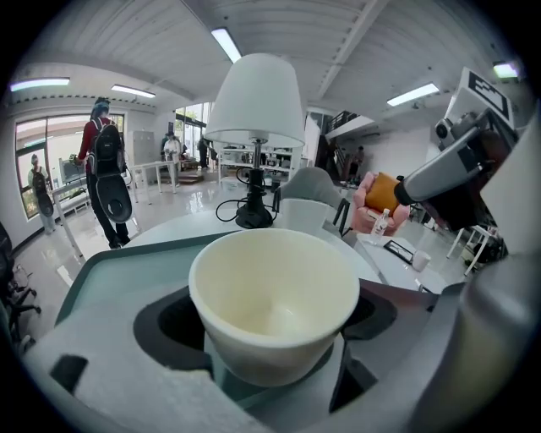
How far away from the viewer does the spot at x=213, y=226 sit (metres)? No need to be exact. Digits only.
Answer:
0.3
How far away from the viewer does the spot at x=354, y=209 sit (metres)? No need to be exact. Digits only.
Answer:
1.2
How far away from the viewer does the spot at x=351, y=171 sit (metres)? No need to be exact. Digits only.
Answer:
4.5
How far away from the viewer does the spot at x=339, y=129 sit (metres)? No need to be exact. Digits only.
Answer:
4.3
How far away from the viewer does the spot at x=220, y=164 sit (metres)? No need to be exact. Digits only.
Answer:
3.1
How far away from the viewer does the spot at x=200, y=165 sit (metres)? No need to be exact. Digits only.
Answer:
4.0
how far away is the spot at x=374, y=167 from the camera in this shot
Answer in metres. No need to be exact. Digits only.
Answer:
3.9
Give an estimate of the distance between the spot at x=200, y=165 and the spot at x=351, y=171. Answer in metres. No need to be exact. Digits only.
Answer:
5.7
